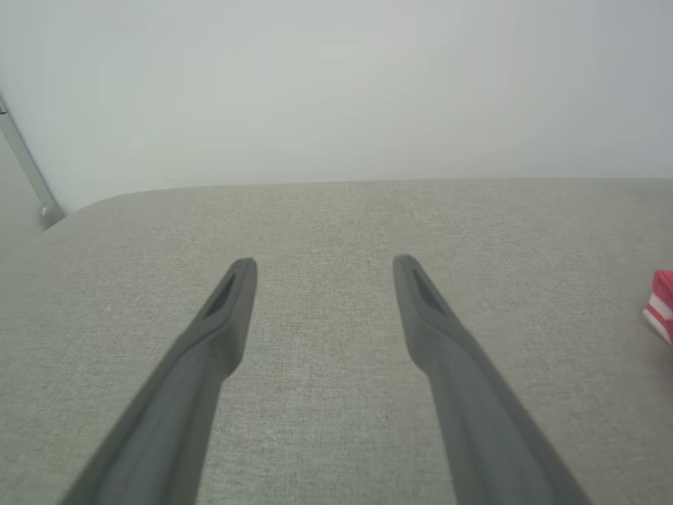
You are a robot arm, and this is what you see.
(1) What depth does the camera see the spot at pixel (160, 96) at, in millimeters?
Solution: The camera is 604 millimeters from the spot at pixel (160, 96).
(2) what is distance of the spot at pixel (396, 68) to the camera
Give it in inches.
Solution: Approximately 21.3 inches.
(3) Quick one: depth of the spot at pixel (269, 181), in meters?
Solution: It's about 0.677 meters away.
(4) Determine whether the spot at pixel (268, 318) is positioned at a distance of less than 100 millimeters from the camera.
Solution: no
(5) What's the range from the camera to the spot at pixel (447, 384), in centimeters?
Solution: 6.9 centimeters.
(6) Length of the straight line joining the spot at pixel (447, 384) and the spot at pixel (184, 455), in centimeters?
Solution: Looks like 5.2 centimeters.
